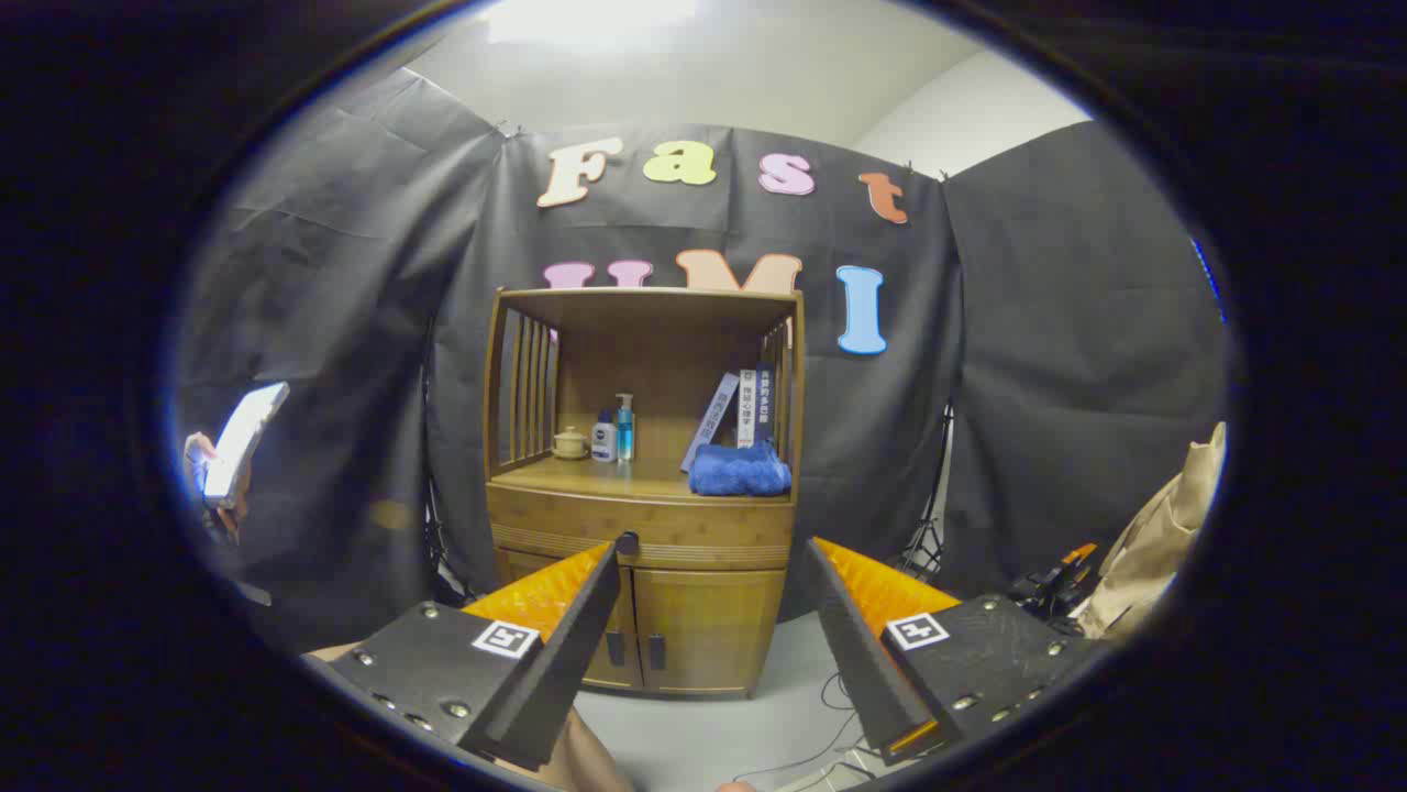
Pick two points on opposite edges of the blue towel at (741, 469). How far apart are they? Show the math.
Physical size: about 16.0 cm
Endpoints: (691, 469), (788, 469)
Apparent size = 788 - 691 = 97 px
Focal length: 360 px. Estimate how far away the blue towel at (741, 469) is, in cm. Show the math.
Depth = focal length * physical size / apparent size = 360 * 16.0 / 97 = 59.4 cm
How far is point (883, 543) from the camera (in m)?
1.039
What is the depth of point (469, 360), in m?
0.830
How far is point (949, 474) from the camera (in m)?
1.010
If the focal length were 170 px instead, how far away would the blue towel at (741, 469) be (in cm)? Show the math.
Depth = focal length * physical size / apparent size = 170 * 16.0 / 97 = 28.0 cm
